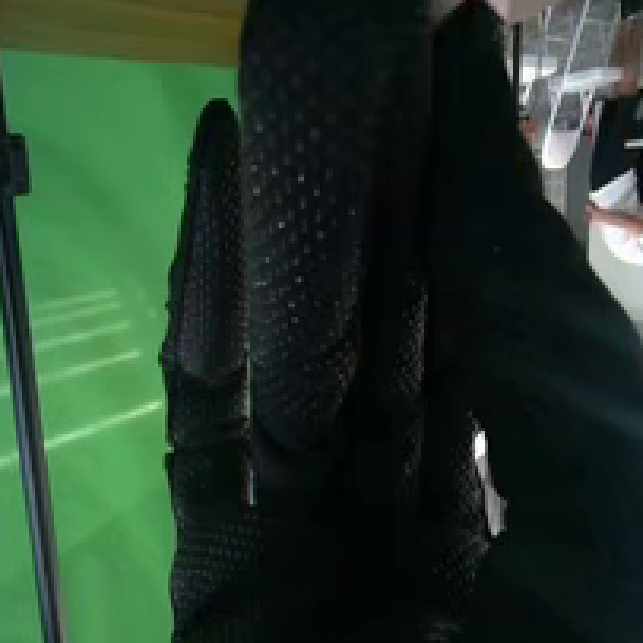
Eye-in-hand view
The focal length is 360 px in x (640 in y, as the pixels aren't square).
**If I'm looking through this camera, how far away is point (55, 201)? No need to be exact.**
94 cm

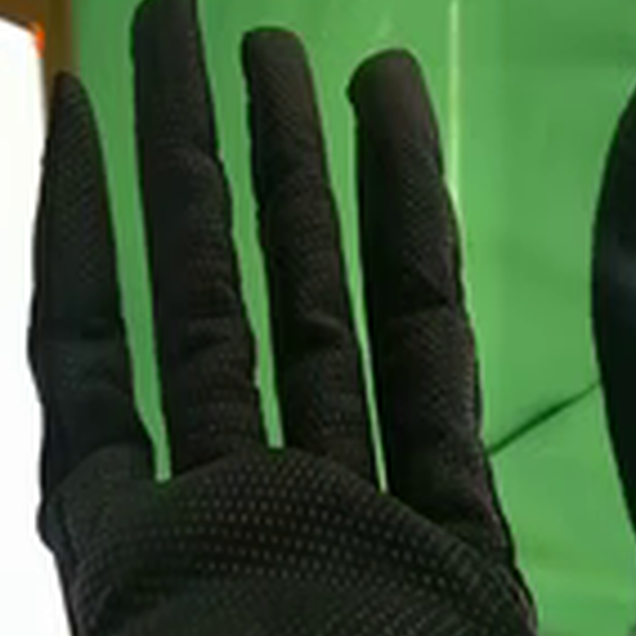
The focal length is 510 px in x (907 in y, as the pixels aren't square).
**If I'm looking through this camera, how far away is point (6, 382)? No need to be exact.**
32 cm

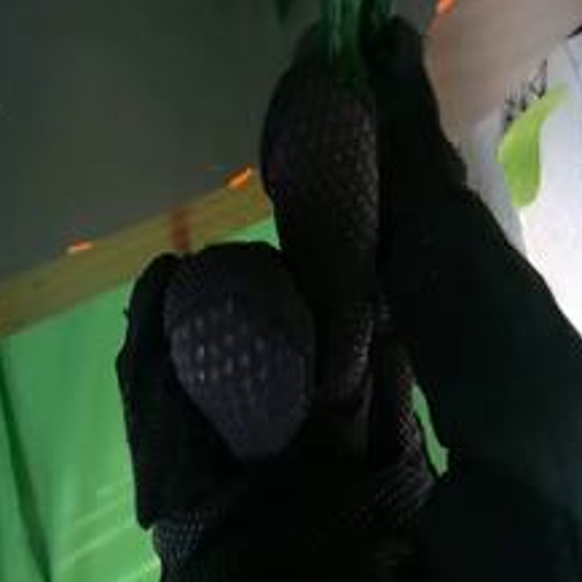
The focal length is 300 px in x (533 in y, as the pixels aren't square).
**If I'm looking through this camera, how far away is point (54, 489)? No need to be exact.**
112 cm

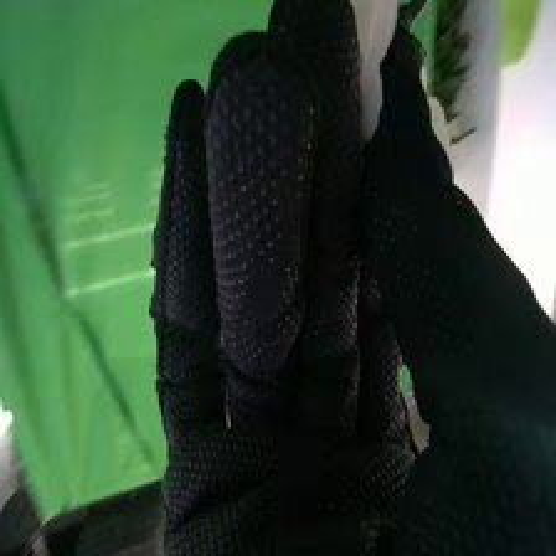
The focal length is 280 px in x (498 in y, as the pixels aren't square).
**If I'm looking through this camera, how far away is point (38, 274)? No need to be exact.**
107 cm

